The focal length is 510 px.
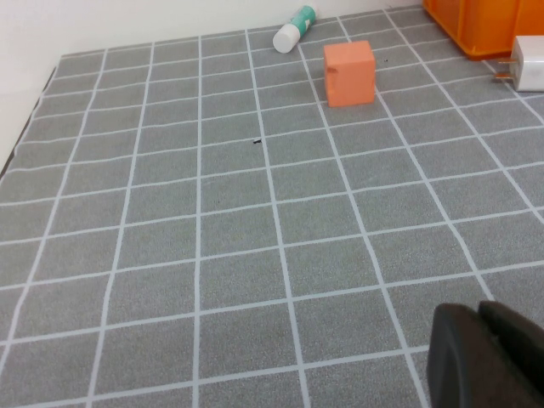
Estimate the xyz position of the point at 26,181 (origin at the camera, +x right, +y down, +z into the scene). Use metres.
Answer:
(-0.195, -0.024, 0.417)

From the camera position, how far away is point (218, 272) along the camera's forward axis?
31.0cm

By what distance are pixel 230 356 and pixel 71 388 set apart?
8.1 centimetres

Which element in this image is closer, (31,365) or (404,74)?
(31,365)

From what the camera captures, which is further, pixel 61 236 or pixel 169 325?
pixel 61 236

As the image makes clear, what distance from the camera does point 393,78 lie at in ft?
1.560

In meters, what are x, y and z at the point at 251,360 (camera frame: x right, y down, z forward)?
(-0.009, 0.075, 0.258)

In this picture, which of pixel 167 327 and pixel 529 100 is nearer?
pixel 167 327

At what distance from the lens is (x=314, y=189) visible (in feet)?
1.187

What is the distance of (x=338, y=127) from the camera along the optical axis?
421mm

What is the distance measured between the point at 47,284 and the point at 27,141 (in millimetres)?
201

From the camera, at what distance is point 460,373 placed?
0.085 meters

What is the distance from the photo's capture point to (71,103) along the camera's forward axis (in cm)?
52.0

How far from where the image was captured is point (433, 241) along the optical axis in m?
0.307

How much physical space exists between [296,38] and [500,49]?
20.4 centimetres

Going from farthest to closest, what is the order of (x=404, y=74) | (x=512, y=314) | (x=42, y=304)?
1. (x=404, y=74)
2. (x=42, y=304)
3. (x=512, y=314)

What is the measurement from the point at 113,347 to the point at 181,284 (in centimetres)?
5.2

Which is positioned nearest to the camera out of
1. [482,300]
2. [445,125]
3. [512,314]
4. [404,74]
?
[512,314]

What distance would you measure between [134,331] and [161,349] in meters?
0.022

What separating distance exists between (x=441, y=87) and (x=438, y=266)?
219mm

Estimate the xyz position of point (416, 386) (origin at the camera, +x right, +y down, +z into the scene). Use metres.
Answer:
(0.068, 0.081, 0.237)

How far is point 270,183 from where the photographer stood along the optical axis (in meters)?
0.373

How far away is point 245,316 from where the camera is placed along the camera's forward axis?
28.1cm
